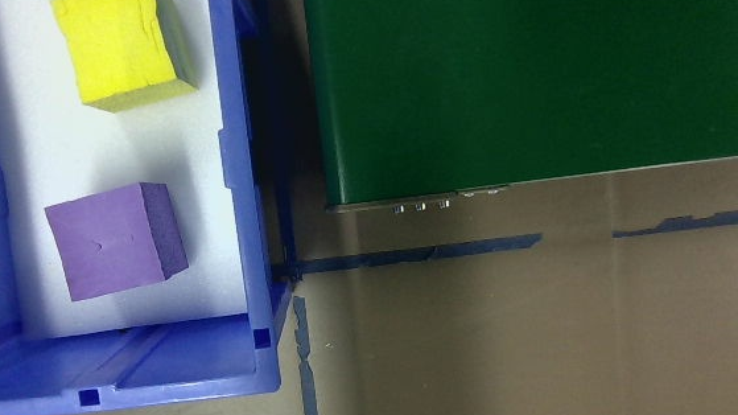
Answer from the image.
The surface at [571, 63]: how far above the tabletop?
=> 0.070 m
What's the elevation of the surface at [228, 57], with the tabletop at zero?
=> 0.137 m
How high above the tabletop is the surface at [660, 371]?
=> 0.000 m
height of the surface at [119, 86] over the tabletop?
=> 0.092 m
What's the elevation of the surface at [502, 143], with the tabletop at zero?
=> 0.071 m
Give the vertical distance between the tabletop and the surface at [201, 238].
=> 0.033 m
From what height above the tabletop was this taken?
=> 0.451 m
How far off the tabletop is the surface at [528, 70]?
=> 0.070 m
